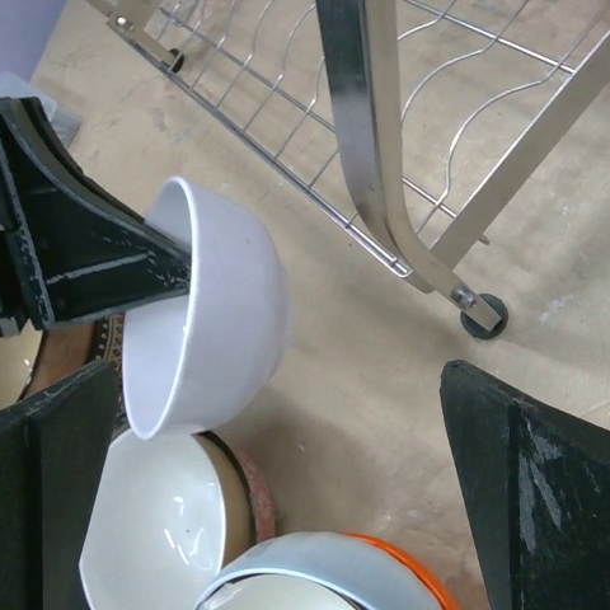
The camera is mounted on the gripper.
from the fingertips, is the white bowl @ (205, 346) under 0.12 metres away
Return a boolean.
true
